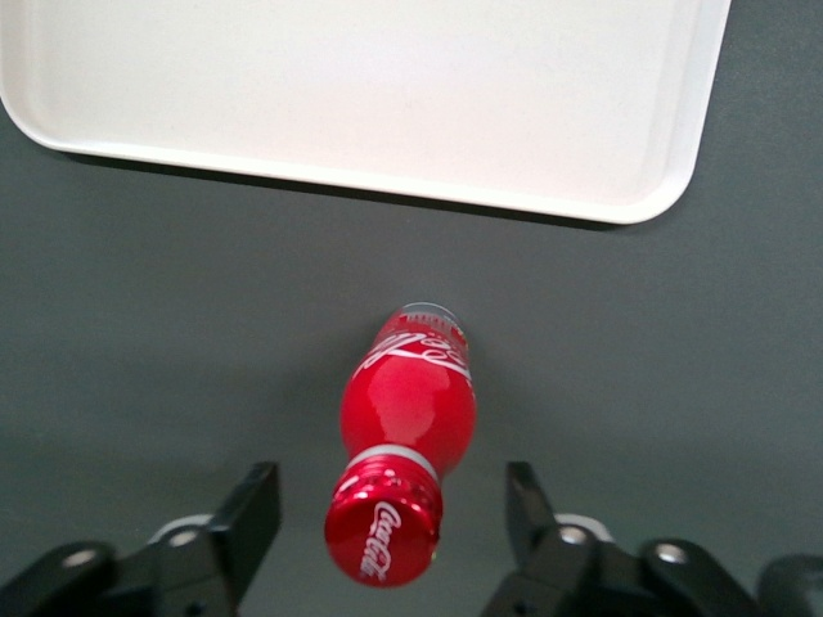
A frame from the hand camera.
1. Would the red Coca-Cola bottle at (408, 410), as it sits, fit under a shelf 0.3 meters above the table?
Yep
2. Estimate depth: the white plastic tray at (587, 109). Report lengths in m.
~0.270 meters
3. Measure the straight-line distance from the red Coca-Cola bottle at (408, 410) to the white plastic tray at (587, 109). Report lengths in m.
~0.203 meters
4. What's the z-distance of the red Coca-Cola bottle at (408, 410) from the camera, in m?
~0.161 meters
